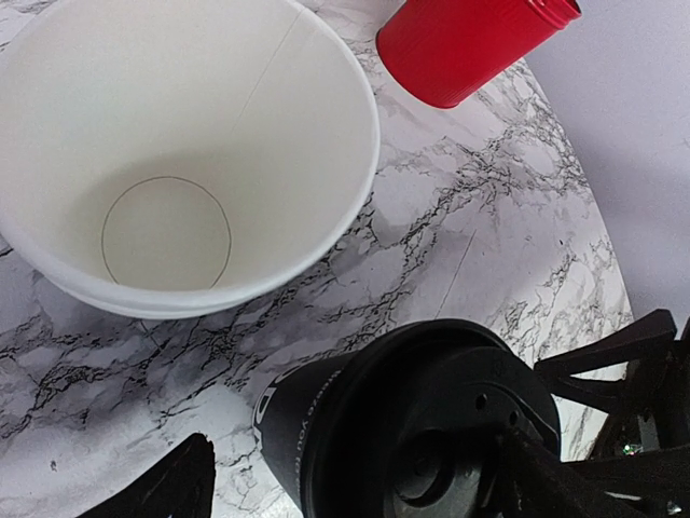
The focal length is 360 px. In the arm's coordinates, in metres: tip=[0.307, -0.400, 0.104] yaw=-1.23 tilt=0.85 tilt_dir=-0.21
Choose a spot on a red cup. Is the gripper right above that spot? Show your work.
Red cup: at (442, 48)
Going straight down, the gripper lands at: (355, 455)
Gap right in the image ≈ 0.108 m
Gap up in the image ≈ 0.253 m
Image right, in the arm's axes = (cos(yaw), sin(yaw)) = (cos(-1.23), sin(-1.23)) = (0.334, -0.942)
Image up, in the arm's axes = (-sin(yaw), cos(yaw)) = (0.942, 0.334)
Move = gap right · image right + gap up · image up = 0.108 · (0.334, -0.942) + 0.253 · (0.942, 0.334) = (0.274, -0.017) m
New position = tip + move = (0.307, -0.400) + (0.274, -0.017) = (0.581, -0.417) m
Distance to move = √(0.274² + (-0.017)²) = 0.275 m
Lined up (within 0.02 m)? 0.275 ≥ 0.02, so no
